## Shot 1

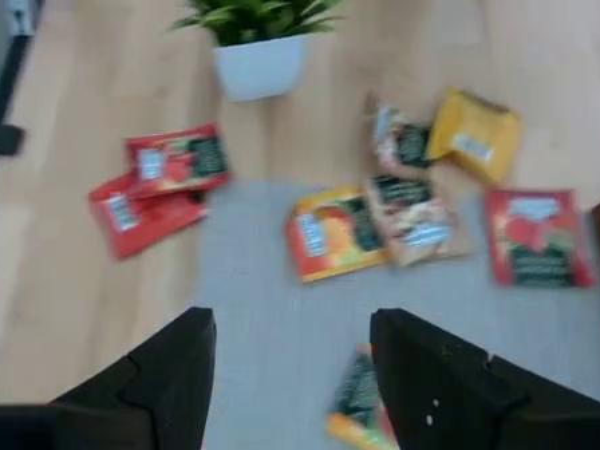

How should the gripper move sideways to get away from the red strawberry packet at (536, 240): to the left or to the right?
Left.
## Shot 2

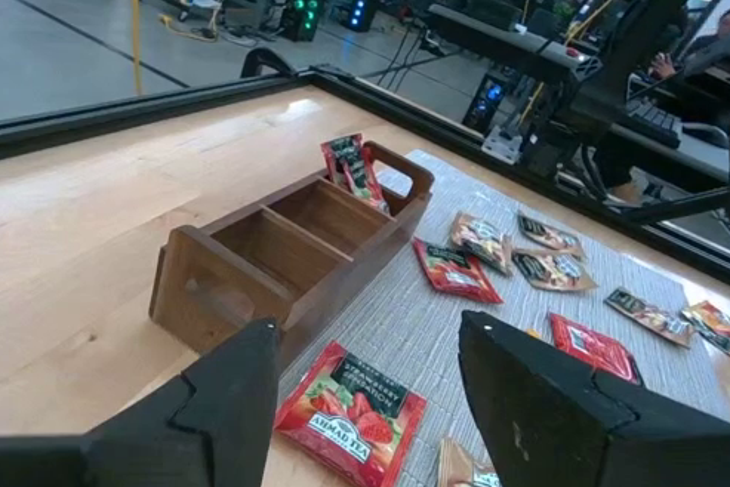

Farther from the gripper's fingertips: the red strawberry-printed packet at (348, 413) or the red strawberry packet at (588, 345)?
The red strawberry packet.
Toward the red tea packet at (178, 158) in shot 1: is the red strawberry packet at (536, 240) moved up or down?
Up.
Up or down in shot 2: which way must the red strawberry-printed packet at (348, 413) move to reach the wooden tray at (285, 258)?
Up.
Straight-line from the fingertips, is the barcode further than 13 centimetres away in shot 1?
Yes.
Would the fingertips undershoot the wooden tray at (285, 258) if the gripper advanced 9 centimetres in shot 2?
Yes.
